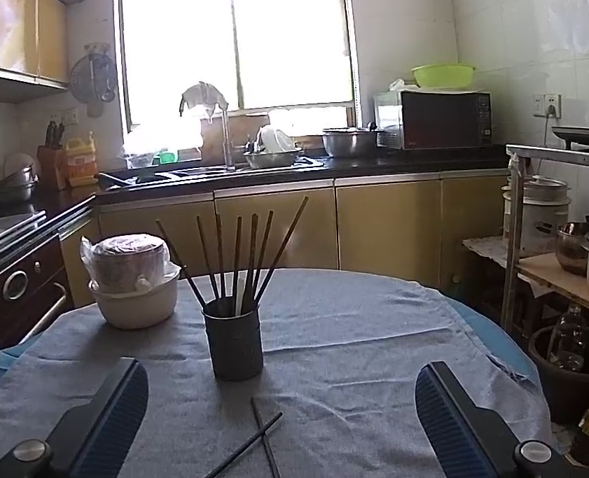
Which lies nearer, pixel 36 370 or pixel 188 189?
pixel 36 370

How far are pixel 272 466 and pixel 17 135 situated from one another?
80.59 inches

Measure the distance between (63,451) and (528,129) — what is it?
1871 mm

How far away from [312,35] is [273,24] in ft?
0.648

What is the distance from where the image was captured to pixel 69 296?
108.0 cm

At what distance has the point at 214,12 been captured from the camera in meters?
1.877

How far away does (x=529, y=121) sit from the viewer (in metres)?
1.542

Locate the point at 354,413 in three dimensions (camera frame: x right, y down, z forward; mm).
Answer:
(76, 214, 498)

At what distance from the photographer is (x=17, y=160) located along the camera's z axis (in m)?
1.604

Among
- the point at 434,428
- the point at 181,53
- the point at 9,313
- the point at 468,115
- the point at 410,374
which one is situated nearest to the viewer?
the point at 434,428

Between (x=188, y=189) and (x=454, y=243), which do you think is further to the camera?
(x=454, y=243)

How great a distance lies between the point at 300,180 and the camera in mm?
1496

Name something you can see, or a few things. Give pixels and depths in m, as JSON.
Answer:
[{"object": "dark cup", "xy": [234, 340], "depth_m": 0.569}]

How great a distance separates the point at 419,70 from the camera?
5.793ft

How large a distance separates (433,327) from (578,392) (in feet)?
1.670

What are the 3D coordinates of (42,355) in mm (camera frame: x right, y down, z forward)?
(-447, 207, 651)

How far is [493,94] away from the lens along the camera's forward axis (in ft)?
5.797

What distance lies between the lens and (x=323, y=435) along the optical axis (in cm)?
46.2
